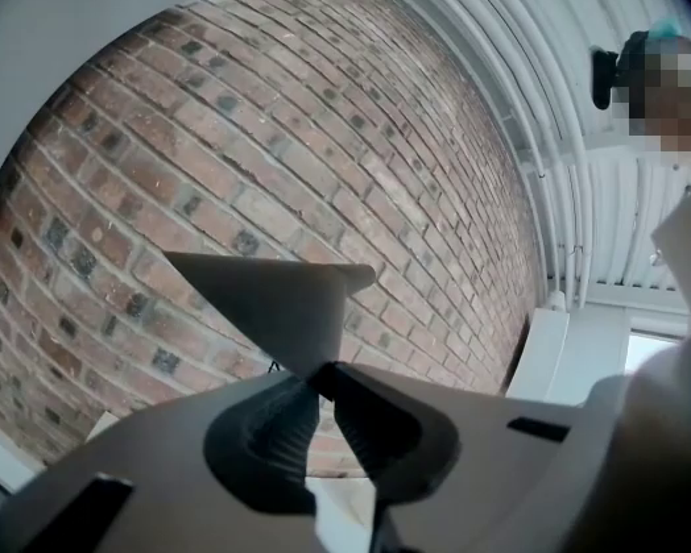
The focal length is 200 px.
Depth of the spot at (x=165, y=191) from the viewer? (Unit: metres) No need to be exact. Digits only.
0.21
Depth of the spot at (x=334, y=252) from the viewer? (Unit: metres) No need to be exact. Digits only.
0.36
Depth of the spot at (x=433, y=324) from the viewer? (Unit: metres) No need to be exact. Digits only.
0.55
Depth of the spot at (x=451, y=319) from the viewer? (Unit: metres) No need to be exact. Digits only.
0.60
